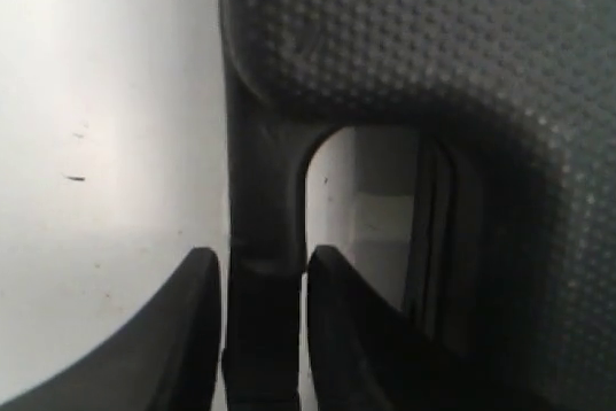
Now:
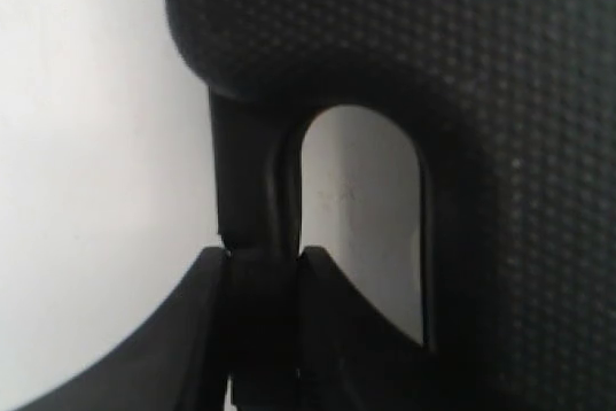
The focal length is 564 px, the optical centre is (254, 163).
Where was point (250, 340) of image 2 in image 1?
moved
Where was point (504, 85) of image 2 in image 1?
moved
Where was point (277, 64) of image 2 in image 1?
moved
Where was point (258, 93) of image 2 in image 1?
moved
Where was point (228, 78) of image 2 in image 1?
moved
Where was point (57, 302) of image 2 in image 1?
out of view
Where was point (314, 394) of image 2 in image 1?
on the gripper
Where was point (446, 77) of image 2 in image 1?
moved
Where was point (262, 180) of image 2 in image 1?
moved
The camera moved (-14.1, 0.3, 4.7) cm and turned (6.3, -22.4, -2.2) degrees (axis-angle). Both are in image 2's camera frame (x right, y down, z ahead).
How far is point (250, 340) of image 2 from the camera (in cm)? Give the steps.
Match in image 1: it moved, so can't triangulate
Depth by eye ≈ 11.0 cm
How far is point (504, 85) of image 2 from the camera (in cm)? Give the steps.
Match in image 1: it moved, so can't triangulate
Depth by eye ≈ 7.0 cm
